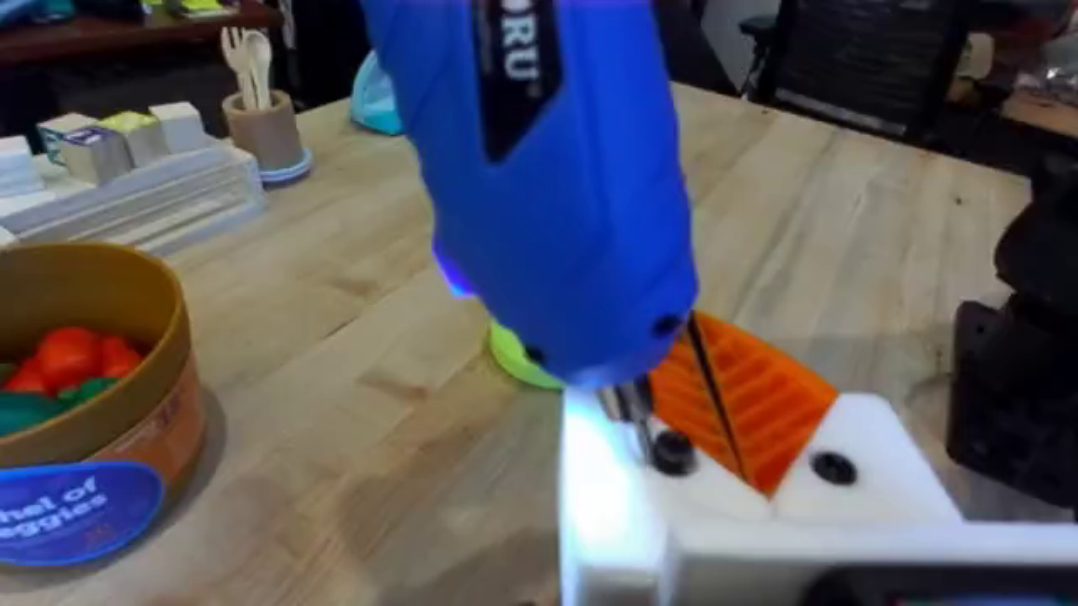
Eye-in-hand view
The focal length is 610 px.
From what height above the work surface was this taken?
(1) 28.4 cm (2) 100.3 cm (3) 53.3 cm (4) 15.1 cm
1
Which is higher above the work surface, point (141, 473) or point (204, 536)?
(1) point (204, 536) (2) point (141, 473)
2
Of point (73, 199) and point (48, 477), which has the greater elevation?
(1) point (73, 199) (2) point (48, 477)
2
